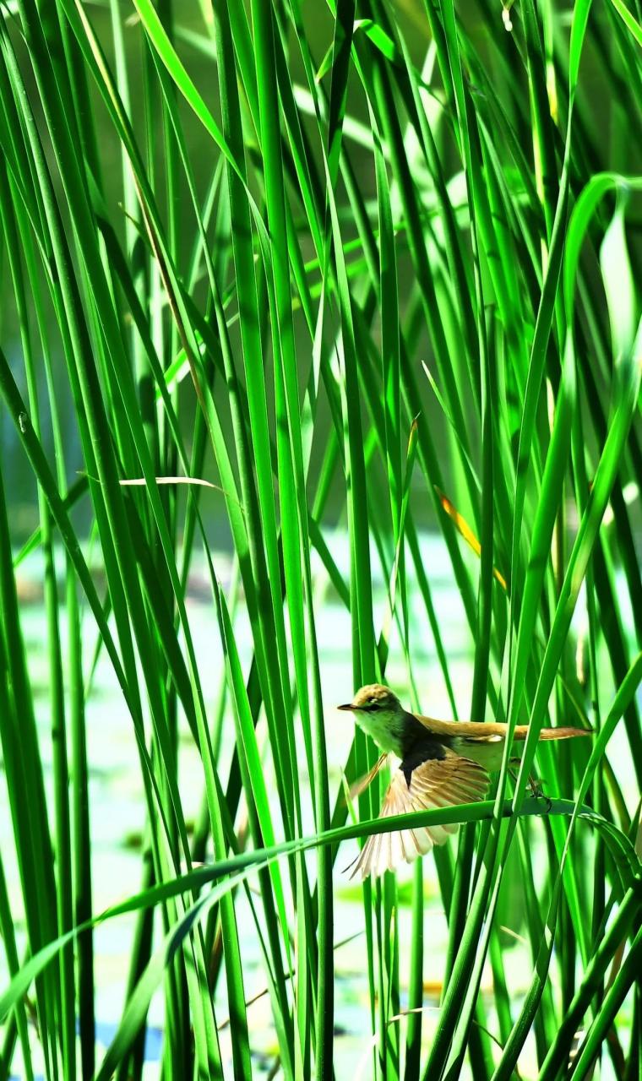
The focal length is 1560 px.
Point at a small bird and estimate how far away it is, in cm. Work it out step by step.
Pixel: (428, 770)
Endpoints: (350, 876), (488, 722)
Span in the image = √((488 - 350)² + (876 - 722)²) = 207 px
Actual span ≈ 12.0 cm
Distance from the camera = focal length · actual span / span in the image = 1560 · 12.0 / 207 = 90.4 cm
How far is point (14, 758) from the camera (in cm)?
90.0
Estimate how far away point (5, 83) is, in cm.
82.5
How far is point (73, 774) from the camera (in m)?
0.967
